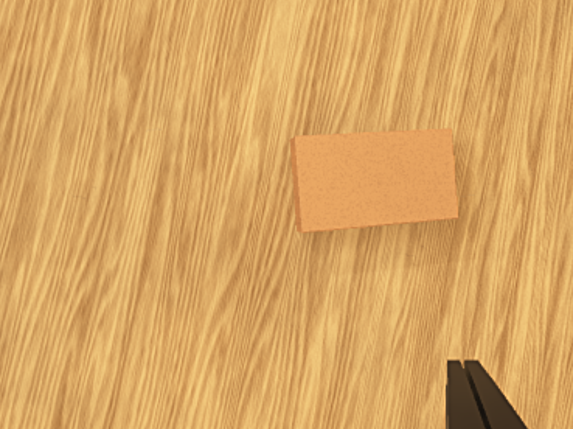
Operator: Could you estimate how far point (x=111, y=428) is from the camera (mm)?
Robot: About 320mm.
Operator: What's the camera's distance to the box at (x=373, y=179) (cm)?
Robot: Roughly 30.7cm.
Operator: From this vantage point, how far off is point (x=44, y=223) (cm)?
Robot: About 31.3cm from the camera.
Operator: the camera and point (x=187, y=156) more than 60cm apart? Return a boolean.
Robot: false
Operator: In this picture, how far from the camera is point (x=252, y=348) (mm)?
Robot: 327mm from the camera.
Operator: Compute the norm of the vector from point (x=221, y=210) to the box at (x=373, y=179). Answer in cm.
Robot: The distance is about 8.7cm.
